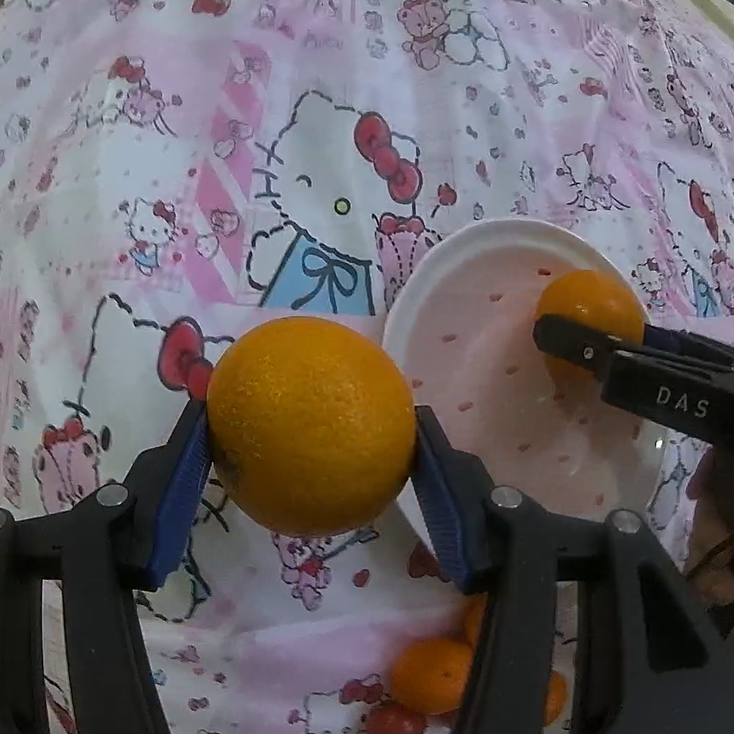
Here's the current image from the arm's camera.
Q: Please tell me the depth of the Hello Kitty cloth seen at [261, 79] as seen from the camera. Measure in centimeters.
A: 22.9
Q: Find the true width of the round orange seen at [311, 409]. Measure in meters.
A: 0.050
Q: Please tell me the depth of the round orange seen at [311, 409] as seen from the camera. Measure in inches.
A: 3.7
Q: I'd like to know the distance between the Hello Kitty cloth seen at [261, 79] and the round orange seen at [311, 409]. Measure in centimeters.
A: 20.9
